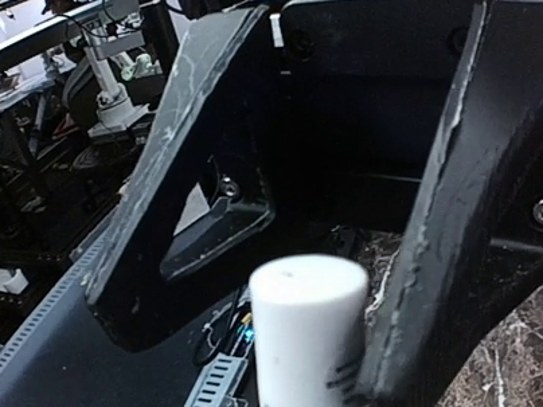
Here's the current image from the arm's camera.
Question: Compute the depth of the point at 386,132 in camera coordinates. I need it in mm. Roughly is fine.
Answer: Approximately 112 mm.

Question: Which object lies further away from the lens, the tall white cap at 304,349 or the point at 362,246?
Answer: It would be the point at 362,246.

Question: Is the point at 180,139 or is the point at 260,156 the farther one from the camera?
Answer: It would be the point at 260,156.

